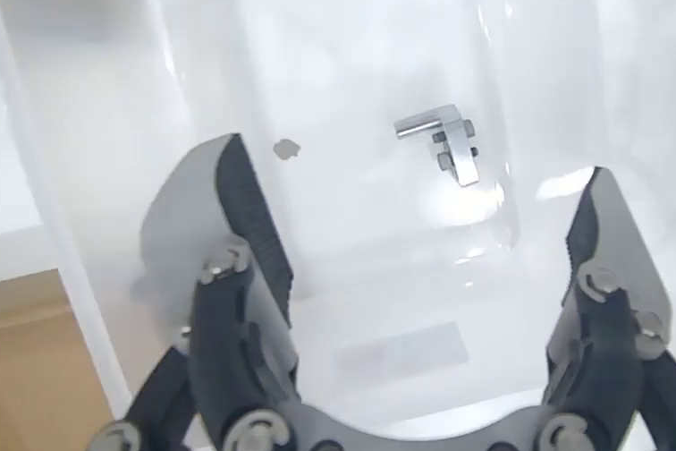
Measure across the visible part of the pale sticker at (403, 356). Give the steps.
Physical size ≈ 7.9 cm
Opposite edges: (338, 373), (462, 342)
Apparent size = √((462 − 338)² + (373 − 342)²) = 128 px
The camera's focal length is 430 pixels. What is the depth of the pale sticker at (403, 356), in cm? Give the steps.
Distance from the camera = focal length × physical size ÷ apparent size = 430 × 7.9 ÷ 128 = 26.5 cm
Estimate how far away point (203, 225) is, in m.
0.095
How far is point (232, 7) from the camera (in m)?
0.221
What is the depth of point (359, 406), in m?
0.264
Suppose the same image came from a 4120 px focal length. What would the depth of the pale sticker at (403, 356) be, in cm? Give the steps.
Distance from the camera = focal length × physical size ÷ apparent size = 4120 × 7.9 ÷ 128 = 254.3 cm
